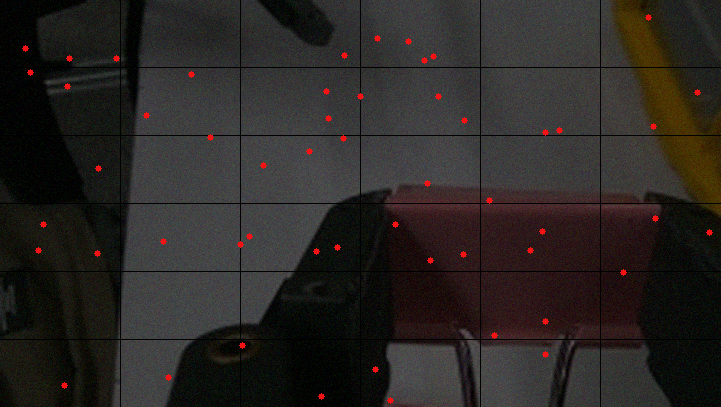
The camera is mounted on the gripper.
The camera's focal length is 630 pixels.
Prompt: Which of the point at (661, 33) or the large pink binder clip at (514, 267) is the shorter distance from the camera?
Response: large pink binder clip at (514, 267)

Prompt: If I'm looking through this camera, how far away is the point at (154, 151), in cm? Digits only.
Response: 41.3

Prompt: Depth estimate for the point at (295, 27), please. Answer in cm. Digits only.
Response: 31.6

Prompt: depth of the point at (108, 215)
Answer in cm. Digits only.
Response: 52.2

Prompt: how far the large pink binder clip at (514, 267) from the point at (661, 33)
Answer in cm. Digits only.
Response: 35.0

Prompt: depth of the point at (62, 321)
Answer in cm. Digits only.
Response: 43.1

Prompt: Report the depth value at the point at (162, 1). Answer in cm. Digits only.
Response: 48.9

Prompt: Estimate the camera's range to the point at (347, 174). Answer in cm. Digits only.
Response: 38.9

